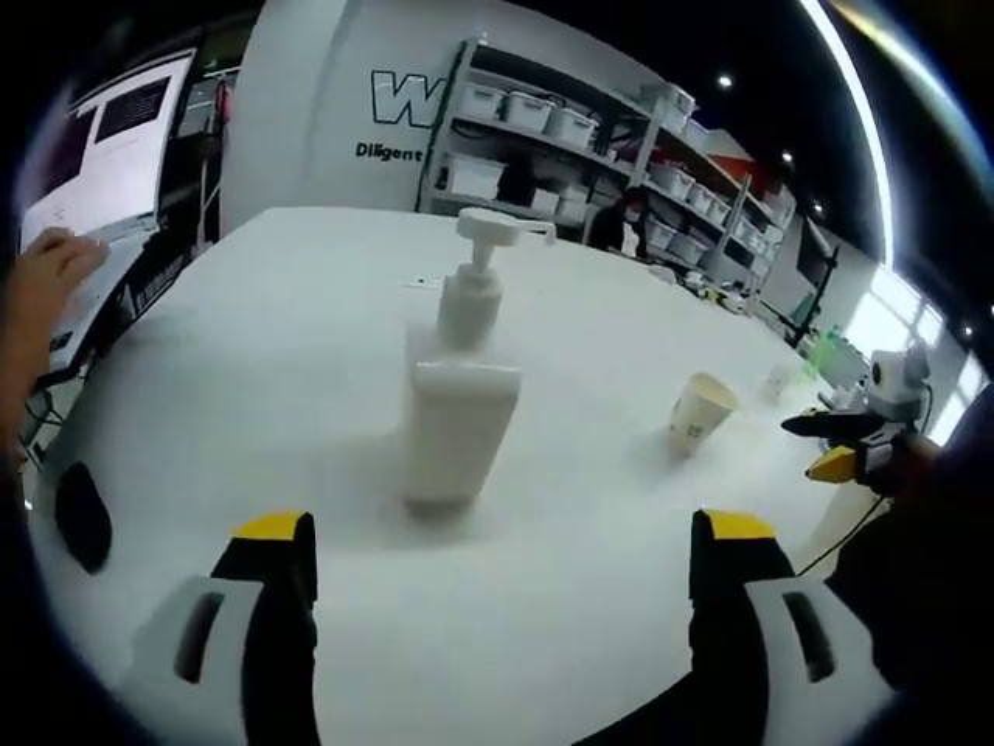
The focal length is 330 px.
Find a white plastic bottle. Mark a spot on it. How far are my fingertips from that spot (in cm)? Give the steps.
Where the fingertips would meet: at (498, 500), depth ≈ 12.4 cm
White plastic bottle: at (463, 384), depth ≈ 16.6 cm
Ahead = object depth - fingertip depth = 16.6 - 12.4 = 4.2 cm
Right of the fingertips ≈ -1.9 cm
Down from the fingertips ≈ -4.5 cm
Total distance = √(ahead² + right² + down²) = √(4.2² + (-1.9)² + (-4.5)²) = 6.4 cm
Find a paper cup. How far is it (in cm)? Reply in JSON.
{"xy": [705, 403], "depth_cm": 30.0}
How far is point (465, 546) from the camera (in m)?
0.209
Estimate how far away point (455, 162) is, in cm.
200.5
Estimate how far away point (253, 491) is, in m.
0.181
